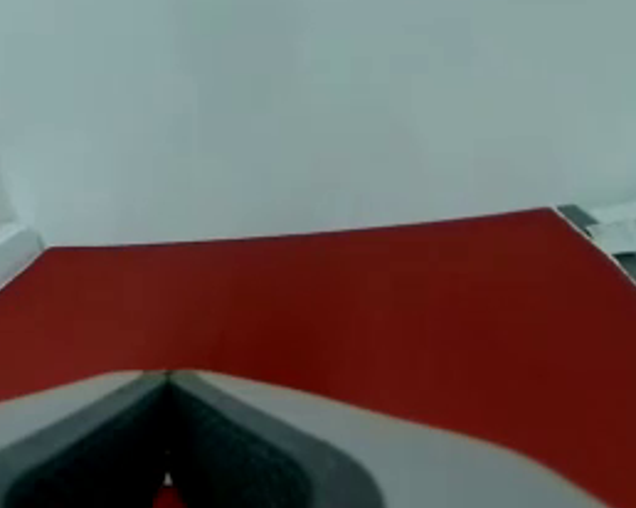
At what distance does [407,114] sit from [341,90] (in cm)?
12.6

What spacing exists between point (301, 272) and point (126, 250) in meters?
0.408

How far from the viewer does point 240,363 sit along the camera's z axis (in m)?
0.485

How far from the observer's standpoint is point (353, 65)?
61.7 cm

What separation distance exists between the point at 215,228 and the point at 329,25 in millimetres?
447

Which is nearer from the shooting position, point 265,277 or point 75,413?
point 75,413

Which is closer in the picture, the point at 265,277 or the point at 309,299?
the point at 309,299

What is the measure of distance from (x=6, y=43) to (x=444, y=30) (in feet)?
2.879

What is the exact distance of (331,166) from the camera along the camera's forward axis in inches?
27.80

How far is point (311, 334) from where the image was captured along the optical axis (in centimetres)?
53.2

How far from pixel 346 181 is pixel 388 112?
146 millimetres

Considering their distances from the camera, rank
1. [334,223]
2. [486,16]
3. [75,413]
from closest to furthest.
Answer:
[75,413] → [486,16] → [334,223]

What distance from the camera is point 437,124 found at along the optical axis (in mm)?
677

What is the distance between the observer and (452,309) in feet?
1.823

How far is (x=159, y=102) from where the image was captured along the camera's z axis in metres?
0.620

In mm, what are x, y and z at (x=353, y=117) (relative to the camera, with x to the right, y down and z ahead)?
(72, -237, 662)

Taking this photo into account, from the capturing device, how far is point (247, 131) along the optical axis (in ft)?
2.175

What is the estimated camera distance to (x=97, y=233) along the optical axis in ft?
2.490

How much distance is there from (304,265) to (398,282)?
0.523 feet

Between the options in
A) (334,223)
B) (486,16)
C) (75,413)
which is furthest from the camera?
(334,223)

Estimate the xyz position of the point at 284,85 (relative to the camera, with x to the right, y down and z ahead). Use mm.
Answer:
(-44, -293, 625)

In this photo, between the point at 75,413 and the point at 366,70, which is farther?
the point at 366,70

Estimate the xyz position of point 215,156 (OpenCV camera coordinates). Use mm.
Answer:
(-188, -186, 683)
